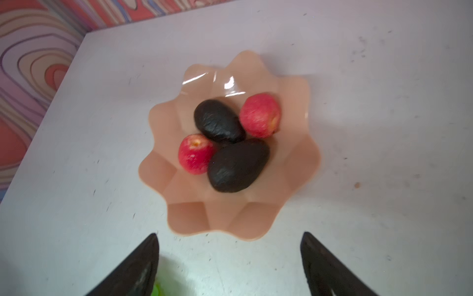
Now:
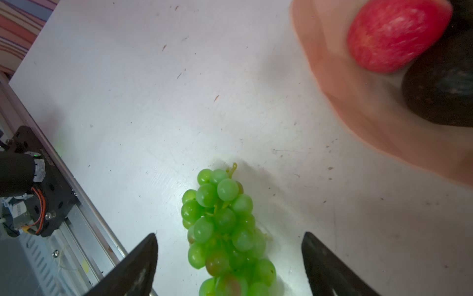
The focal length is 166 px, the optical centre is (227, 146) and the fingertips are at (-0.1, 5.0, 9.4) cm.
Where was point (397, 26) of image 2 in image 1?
[188, 161]
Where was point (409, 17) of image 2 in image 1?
[189, 157]
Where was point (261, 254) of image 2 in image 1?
out of view
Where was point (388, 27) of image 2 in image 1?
[186, 161]
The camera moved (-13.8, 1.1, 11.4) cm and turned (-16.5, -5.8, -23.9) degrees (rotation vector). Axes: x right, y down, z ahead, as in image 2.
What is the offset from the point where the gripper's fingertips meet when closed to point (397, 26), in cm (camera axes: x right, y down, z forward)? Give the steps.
Same point in image 1: (188, 161)
Lens distortion: small
Without the rotation = (188, 161) rotated by (16.5, 5.8, 23.9) degrees = (211, 100)
Parallax in x = 211 - 397 = -186 px
Pixels from centre = 211 - 227 = -16 px
Depth = (focal length × move right - pixels from centre × move ahead) / parallax = (166 × (-13.8) - (-16) × 11.4) / (-186) = (-2290.8 - (-182.4)) / (-186) = -2108.4 / (-186) = 11.3 cm
Right of the camera ≈ 11.6 cm
Down from the camera ≈ -7.7 cm
From the fingertips = (right, down, depth) - fingertips = (11.6, -7.7, 11.3) - (-0.1, 5.0, 9.4) = (11.7, -12.7, 1.9) cm
Between the fingers? no
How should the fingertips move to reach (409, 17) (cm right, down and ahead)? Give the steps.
Same point in image 1: (189, 157)
Lens distortion: small
Without the rotation = (189, 157) rotated by (16.5, 5.8, 23.9) degrees = (214, 97)
Parallax in x = 214 - 409 = -195 px
Pixels from centre = 214 - 227 = -13 px
Depth = (focal length × move right - pixels from centre × move ahead) / parallax = (166 × (-13.8) - (-13) × 11.4) / (-195) = (-2290.8 - (-148.2)) / (-195) = -2142.6 / (-195) = 11.0 cm
Right of the camera ≈ 12.1 cm
Down from the camera ≈ -8.0 cm
From the fingertips = (right, down, depth) - fingertips = (12.1, -8.0, 11.0) - (-0.1, 5.0, 9.4) = (12.2, -13.0, 1.6) cm
Between the fingers? no
